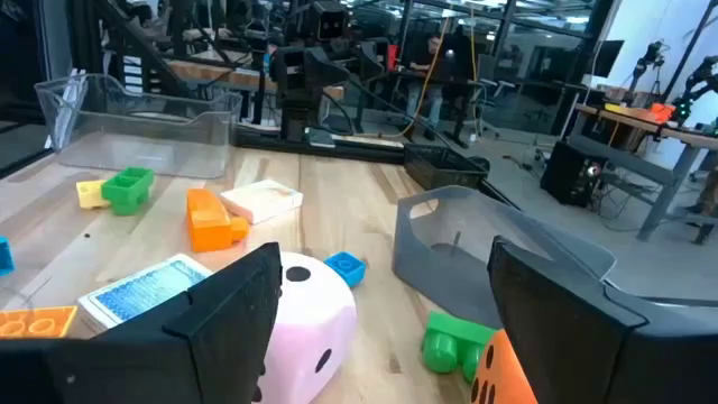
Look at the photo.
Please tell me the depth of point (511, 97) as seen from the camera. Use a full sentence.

The range from the camera to point (511, 97) is 4.837m.

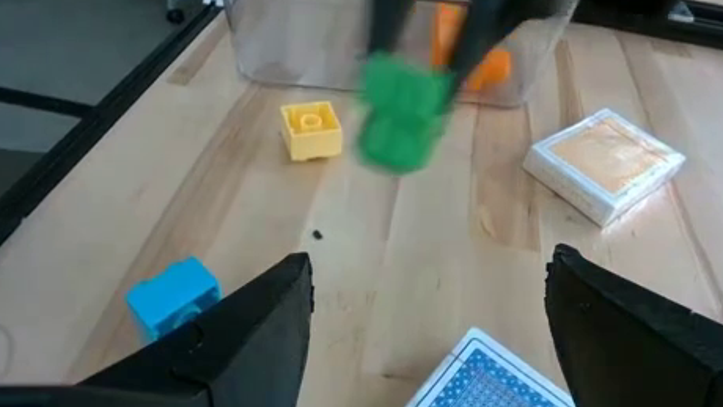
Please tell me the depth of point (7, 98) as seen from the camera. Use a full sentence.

The range from the camera to point (7, 98) is 1.675m.

